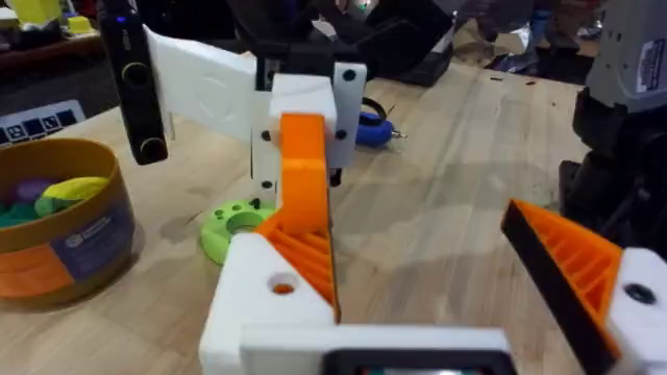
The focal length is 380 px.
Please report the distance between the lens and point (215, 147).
Around 554mm
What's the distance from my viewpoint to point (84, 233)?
Around 301mm
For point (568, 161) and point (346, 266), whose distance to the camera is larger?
Point (568, 161)
